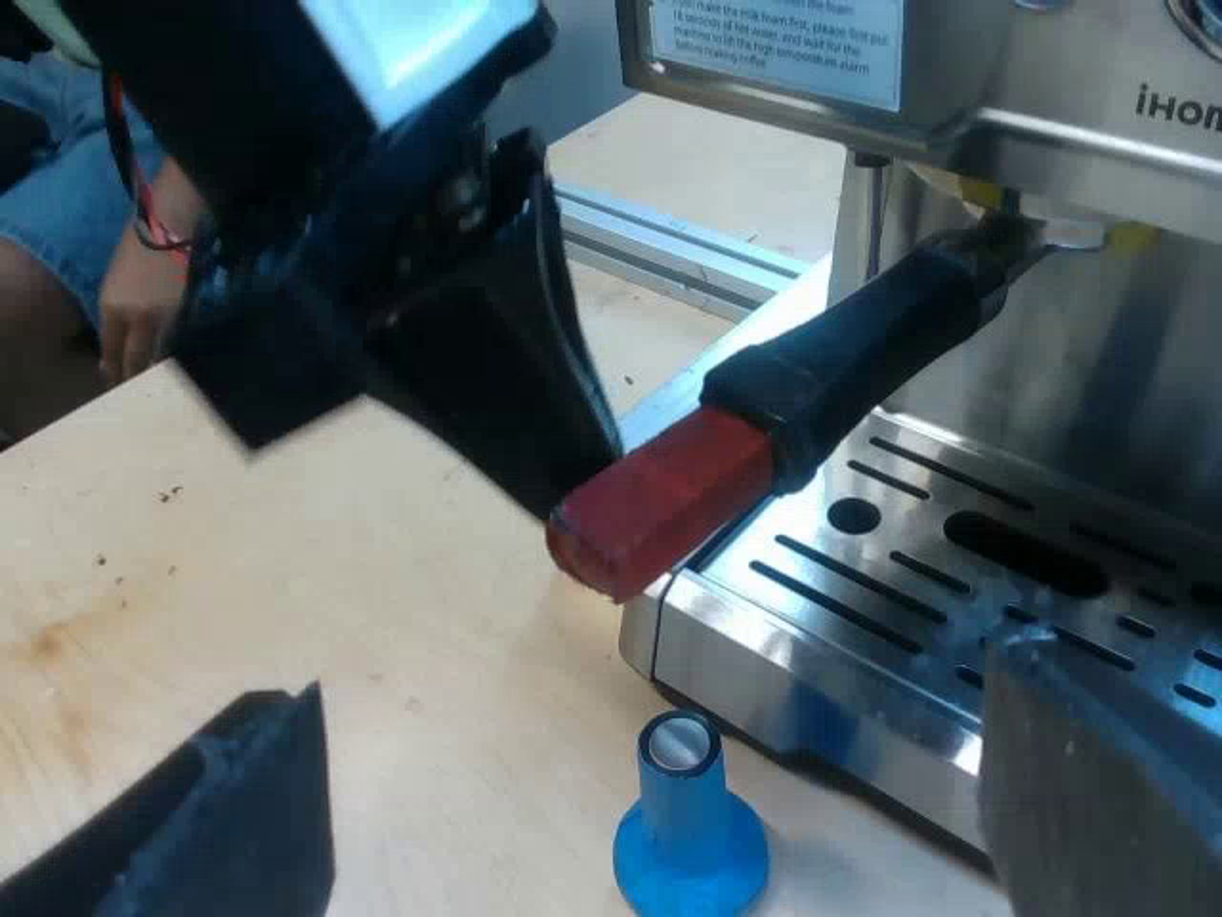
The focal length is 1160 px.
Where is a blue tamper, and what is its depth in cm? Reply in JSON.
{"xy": [684, 822], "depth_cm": 34.7}
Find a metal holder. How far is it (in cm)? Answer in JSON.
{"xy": [1012, 239], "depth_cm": 28.8}
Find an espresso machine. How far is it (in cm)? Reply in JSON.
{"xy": [1070, 115], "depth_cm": 23.1}
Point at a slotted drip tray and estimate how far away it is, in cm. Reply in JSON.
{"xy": [917, 593], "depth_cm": 39.0}
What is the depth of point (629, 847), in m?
0.377
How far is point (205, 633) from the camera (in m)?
0.487
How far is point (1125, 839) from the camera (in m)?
0.085
